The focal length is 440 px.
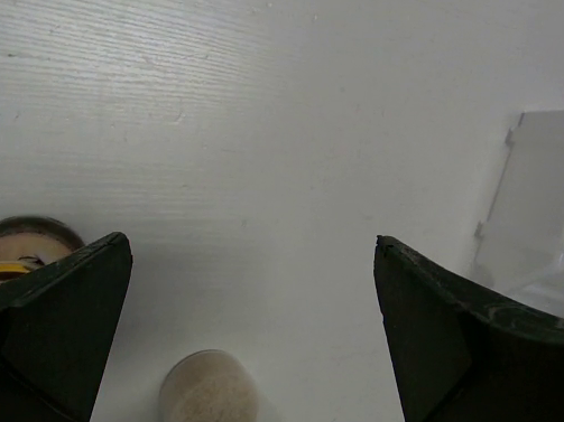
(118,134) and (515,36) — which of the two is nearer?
(118,134)

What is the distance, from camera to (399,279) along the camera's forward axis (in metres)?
0.122

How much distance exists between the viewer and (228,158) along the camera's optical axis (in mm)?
294

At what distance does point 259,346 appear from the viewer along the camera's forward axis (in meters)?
0.330

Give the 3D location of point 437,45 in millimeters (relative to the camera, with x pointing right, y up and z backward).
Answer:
(125, 133, -350)

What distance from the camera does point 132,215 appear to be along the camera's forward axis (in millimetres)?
274

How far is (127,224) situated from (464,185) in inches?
11.13

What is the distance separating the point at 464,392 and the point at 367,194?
0.883 ft

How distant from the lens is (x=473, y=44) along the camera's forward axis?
36.5 cm

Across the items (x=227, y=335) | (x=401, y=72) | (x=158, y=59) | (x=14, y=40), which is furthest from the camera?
(x=401, y=72)

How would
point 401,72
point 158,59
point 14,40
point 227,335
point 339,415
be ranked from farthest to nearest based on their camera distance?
point 339,415
point 401,72
point 227,335
point 158,59
point 14,40

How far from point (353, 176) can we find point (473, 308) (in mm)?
257

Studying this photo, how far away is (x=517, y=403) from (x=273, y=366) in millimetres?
289

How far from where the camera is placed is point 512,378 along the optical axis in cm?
6.7

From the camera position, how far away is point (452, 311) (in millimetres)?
88

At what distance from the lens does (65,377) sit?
0.102m

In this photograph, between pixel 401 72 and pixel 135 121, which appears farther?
pixel 401 72

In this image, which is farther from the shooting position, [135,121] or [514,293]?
[514,293]

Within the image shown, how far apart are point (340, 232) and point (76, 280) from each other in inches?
10.01

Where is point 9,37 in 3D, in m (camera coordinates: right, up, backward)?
(-0.149, 0.095, -0.229)

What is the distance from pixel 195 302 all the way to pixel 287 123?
0.458ft

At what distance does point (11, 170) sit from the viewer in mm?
241

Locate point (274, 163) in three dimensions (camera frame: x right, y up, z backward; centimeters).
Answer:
(-0.6, 3.3, -30.8)
